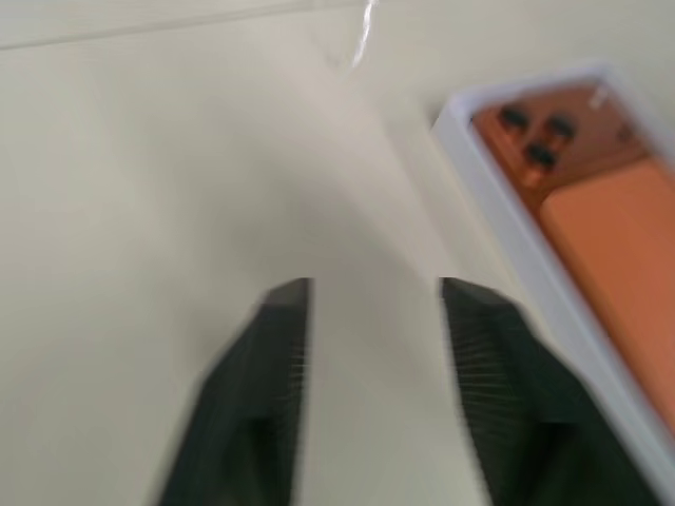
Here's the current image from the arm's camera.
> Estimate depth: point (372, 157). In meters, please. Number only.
0.183
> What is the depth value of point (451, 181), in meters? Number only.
0.185
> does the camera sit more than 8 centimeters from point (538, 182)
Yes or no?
Yes
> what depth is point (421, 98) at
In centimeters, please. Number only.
20.2
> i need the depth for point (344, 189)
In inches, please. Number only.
6.8
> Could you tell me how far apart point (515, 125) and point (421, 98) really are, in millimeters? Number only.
51
